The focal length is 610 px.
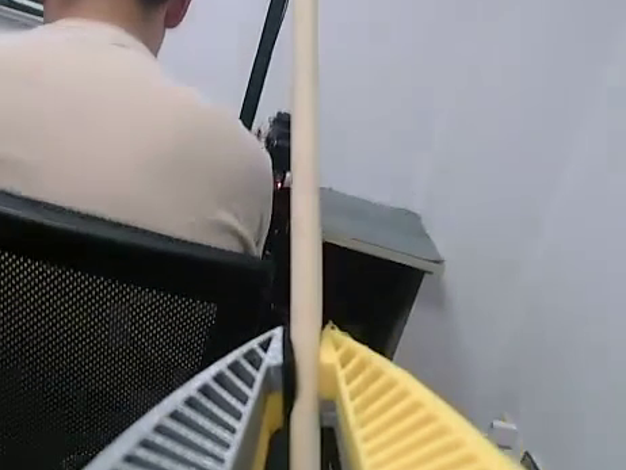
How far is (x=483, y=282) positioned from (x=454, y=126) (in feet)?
1.499

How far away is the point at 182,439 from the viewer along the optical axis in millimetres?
96

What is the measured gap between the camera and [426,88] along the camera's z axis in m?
1.762

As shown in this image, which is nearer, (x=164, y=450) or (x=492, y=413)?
(x=164, y=450)

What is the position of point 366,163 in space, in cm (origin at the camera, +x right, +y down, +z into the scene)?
(16.2, -21.8, 185.6)

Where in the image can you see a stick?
(304, 117)

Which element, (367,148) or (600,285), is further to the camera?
(367,148)

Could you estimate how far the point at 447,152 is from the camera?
5.829ft

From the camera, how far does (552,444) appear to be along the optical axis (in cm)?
139.1

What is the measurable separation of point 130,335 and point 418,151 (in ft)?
4.801

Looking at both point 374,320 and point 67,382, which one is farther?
point 374,320

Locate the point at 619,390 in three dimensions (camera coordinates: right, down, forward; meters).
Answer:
(0.609, 0.309, 1.211)

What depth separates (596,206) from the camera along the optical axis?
1.437m

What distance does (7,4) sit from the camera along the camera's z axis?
1940mm

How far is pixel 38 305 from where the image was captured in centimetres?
43.2

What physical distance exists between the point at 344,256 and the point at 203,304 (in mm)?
1318

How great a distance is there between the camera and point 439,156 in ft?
5.864

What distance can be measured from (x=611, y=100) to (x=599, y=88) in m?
0.095
